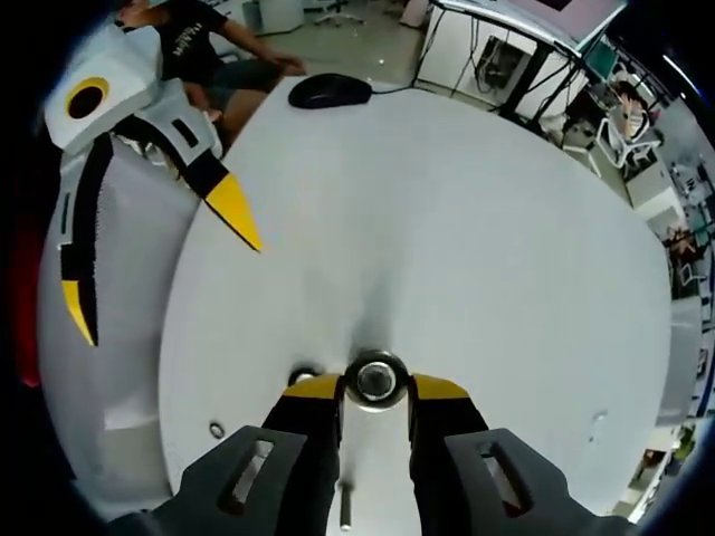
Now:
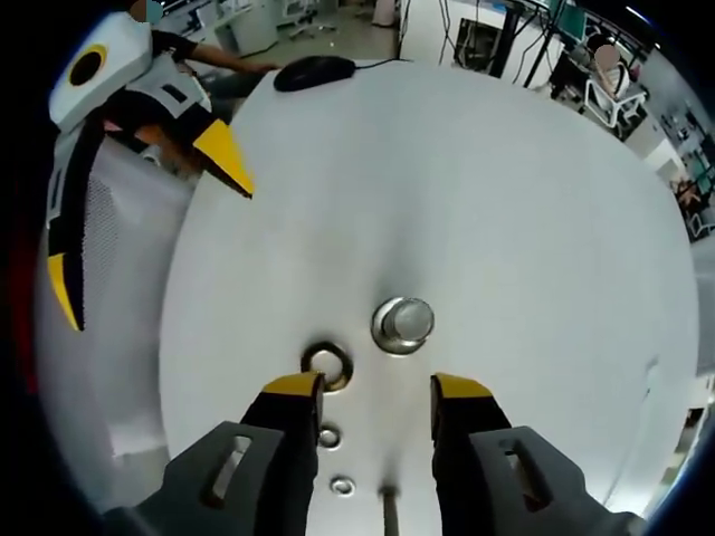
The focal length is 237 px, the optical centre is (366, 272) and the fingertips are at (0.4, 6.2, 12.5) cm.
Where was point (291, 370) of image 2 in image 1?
[278, 386]
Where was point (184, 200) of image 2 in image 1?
[190, 211]
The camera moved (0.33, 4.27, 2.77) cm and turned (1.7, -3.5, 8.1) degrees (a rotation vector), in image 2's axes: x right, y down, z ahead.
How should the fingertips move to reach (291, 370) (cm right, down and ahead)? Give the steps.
Match in image 1: (278, 386)
Lens distortion: too large to triangulate
Estimated depth ~ 14.8 cm
Right of the camera ~ -5.2 cm
Down from the camera ~ 6.7 cm
Offset = (right, down, depth) - fingertips = (-5.2, 6.7, 14.8) - (0.4, 6.2, 12.5) = (-5.6, 0.5, 2.3) cm
Between the fingers? no
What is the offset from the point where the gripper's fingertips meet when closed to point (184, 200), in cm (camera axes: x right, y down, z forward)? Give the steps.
Match in image 1: (190, 211)
Lens distortion: too large to triangulate
Estimated depth ~ 19.5 cm
Right of the camera ~ -20.0 cm
Down from the camera ~ -8.0 cm
Offset = (right, down, depth) - fingertips = (-20.0, -8.0, 19.5) - (0.4, 6.2, 12.5) = (-20.4, -14.2, 7.0) cm
Between the fingers? no
